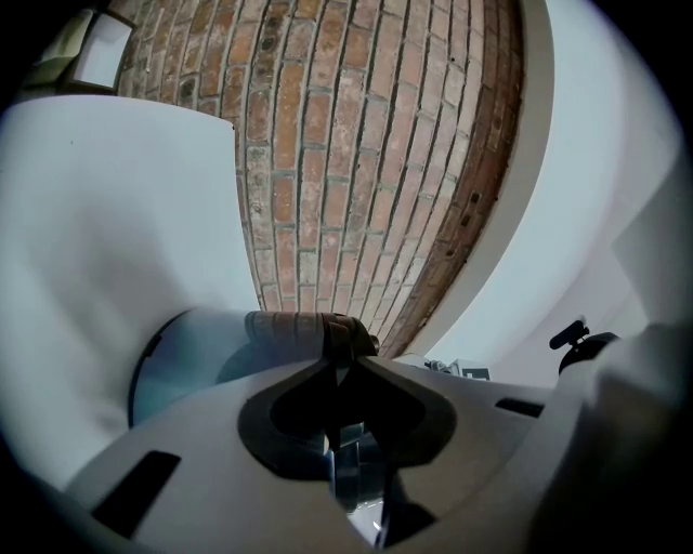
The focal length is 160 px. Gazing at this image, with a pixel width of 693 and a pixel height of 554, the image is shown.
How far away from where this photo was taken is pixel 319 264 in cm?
45.3

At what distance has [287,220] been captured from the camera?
0.366 metres

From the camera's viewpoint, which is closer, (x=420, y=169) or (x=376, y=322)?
(x=420, y=169)

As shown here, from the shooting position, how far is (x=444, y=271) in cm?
54.0

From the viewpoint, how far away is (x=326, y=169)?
0.312 m

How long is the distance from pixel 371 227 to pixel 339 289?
0.717 feet

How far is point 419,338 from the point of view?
27.97 inches

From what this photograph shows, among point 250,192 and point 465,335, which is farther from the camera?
point 465,335

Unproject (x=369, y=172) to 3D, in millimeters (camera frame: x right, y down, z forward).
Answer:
(62, -233, 327)

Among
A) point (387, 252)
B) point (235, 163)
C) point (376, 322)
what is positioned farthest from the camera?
point (376, 322)

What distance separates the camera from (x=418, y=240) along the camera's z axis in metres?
0.452

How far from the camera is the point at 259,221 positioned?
356mm

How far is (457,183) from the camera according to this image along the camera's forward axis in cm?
35.5

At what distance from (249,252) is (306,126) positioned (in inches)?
12.84

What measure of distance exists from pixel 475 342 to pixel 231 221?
1075 millimetres

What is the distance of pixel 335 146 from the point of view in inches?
11.25

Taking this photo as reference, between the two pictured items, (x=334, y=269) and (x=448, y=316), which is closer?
(x=334, y=269)

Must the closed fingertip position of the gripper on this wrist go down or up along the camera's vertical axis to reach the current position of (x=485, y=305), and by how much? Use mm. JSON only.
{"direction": "down", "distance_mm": 49}

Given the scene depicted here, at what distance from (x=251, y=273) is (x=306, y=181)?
0.292 meters

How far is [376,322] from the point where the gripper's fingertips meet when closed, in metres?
0.587

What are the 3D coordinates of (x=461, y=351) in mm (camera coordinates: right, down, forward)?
(618, 384, 695)

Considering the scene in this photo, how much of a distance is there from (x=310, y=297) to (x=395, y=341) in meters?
0.537

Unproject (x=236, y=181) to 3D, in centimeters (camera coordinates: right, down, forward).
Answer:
(-23.0, -21.0, 29.2)

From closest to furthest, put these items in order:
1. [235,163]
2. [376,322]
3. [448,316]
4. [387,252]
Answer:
[235,163] → [387,252] → [448,316] → [376,322]

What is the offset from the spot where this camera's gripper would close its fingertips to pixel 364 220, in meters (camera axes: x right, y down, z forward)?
(0.047, -0.195, 0.284)

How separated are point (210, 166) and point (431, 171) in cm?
46.0

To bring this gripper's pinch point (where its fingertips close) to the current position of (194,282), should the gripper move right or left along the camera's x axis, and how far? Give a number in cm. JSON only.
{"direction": "left", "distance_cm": 22.0}
